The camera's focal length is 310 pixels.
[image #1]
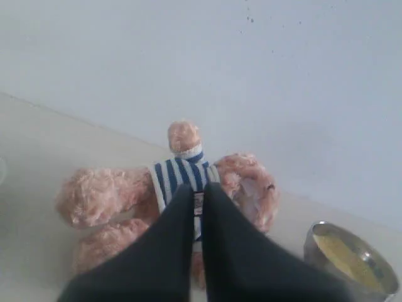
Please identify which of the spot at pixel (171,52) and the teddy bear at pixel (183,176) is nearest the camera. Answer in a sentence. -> Out of the spot at pixel (171,52) and the teddy bear at pixel (183,176), closest to the camera is the teddy bear at pixel (183,176).
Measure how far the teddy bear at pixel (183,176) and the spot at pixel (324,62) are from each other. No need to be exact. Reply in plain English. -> Straight-line distance, the teddy bear at pixel (183,176) to the spot at pixel (324,62): 0.37 meters.
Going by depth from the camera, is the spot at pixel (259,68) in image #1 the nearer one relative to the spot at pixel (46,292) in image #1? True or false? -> False.
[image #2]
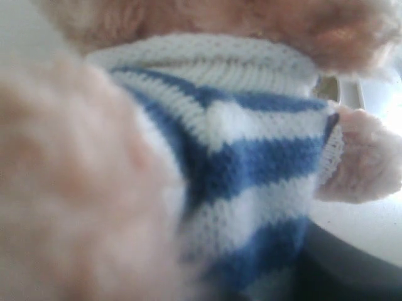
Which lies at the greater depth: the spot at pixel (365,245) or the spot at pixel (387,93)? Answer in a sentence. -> When the spot at pixel (365,245) and the spot at pixel (387,93) are compared by camera distance, the farther is the spot at pixel (387,93).
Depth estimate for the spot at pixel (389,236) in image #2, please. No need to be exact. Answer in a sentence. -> The camera is separated from the spot at pixel (389,236) in image #2 by 0.38 meters.
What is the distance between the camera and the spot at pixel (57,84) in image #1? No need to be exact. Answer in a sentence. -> Seen from the camera, the spot at pixel (57,84) in image #1 lies at a depth of 0.64 meters.
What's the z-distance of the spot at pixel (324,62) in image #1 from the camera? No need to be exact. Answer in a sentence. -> Along the camera's viewing axis, the spot at pixel (324,62) in image #1 is 0.59 meters out.
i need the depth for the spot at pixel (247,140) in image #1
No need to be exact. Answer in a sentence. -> The estimated depth of the spot at pixel (247,140) in image #1 from the camera is 0.68 meters.
